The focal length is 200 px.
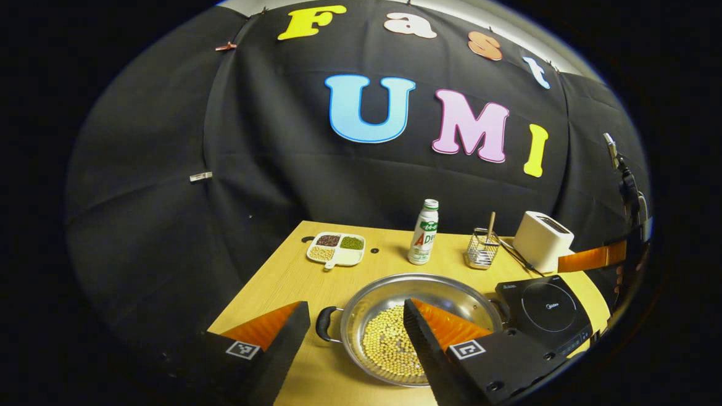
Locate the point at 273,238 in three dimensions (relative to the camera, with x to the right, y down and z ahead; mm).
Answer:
(-375, 168, 770)

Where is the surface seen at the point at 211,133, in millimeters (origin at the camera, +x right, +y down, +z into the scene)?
(-596, -331, 581)

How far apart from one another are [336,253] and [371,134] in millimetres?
482

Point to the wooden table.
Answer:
(323,395)

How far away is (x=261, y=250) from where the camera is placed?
2.481ft

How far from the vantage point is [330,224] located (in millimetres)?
746

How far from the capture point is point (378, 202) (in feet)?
2.54

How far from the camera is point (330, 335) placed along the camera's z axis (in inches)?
10.68

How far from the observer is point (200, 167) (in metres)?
0.57

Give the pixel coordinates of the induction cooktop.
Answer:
(546, 308)

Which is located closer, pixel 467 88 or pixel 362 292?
pixel 362 292

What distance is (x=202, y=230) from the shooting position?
554mm

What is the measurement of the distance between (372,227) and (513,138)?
0.81 meters

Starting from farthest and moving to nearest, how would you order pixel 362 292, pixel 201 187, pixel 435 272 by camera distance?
pixel 201 187 → pixel 435 272 → pixel 362 292

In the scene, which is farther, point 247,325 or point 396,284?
point 396,284

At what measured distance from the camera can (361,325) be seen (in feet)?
0.94

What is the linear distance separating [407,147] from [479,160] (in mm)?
323

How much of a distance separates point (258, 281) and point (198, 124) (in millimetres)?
697

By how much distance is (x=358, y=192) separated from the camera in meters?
0.76
